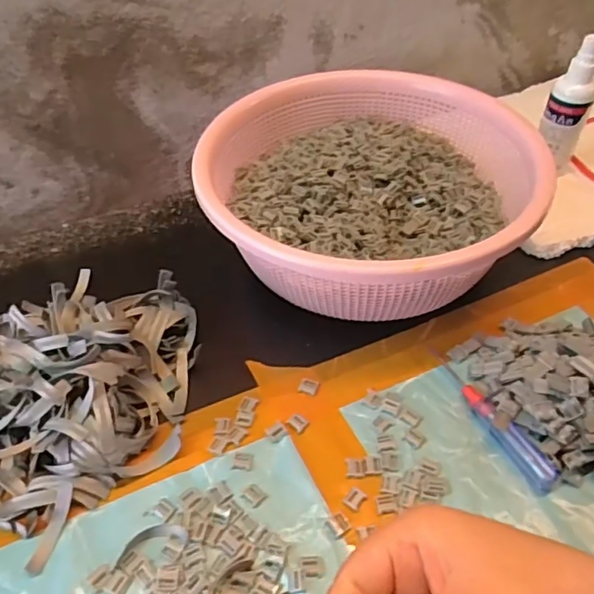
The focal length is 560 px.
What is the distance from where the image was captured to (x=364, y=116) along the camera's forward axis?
545mm

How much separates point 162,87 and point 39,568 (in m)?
0.389

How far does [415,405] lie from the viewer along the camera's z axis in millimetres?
397

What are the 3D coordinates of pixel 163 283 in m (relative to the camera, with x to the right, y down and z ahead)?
(-0.105, -0.010, 0.437)

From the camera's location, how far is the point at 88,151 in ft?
1.670

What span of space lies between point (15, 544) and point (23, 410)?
0.082 metres

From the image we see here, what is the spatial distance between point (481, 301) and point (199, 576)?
0.300m

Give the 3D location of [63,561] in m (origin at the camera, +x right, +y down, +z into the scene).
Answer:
(-0.137, 0.156, 0.326)

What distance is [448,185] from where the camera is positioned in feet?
1.608

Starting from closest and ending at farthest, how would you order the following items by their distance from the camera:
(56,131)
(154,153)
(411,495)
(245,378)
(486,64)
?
(411,495) < (245,378) < (56,131) < (154,153) < (486,64)

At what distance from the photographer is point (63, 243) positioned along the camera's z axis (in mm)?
525

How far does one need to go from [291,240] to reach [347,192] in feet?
0.278

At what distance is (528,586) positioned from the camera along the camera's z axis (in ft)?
0.672

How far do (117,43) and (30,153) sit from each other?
4.82 inches

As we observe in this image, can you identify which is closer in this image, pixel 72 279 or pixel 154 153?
pixel 72 279

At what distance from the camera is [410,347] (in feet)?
1.419

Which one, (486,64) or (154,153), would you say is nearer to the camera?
(154,153)

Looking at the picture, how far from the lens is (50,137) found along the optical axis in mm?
491

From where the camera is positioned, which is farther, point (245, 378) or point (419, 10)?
point (419, 10)

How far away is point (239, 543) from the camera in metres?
0.327

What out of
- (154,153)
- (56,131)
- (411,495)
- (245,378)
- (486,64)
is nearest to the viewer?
(411,495)

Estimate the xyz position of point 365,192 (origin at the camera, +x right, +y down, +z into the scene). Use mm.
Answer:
(59, -90, 481)

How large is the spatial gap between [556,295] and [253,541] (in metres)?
0.311
